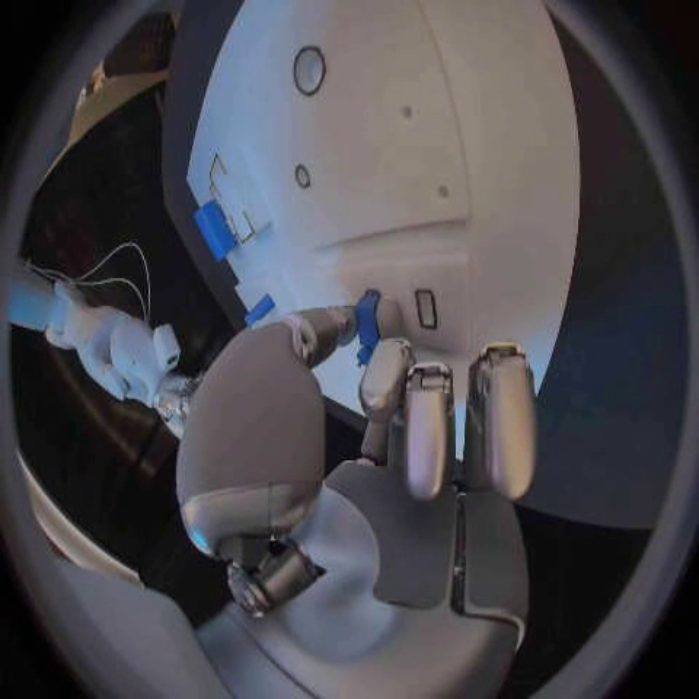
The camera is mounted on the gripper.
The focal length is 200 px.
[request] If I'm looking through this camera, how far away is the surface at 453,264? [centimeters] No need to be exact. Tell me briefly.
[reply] The distance from the camera to the surface at 453,264 is 9 centimetres.
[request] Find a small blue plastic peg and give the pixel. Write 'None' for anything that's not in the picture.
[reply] 367,322
